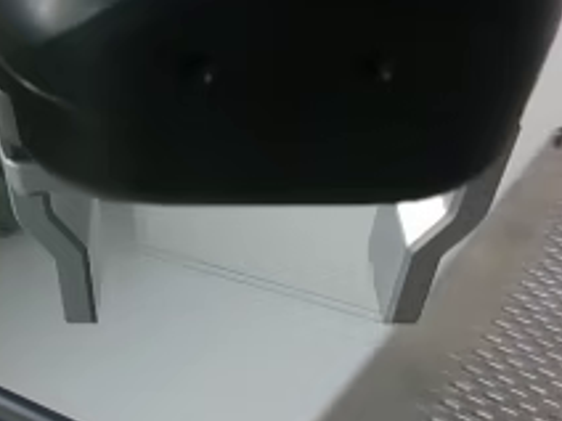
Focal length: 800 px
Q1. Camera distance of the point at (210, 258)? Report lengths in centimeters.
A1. Around 188.9 cm.

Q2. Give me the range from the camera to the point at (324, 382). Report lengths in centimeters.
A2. It's about 154.8 cm away.

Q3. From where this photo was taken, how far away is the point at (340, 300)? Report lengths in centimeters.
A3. 174.3 cm or so.

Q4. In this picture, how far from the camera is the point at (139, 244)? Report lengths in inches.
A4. Roughly 79.1 in.

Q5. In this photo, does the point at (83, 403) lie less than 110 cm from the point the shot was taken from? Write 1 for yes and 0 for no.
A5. 0

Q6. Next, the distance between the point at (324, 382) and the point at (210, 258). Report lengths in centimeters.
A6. 47.5 cm or so.

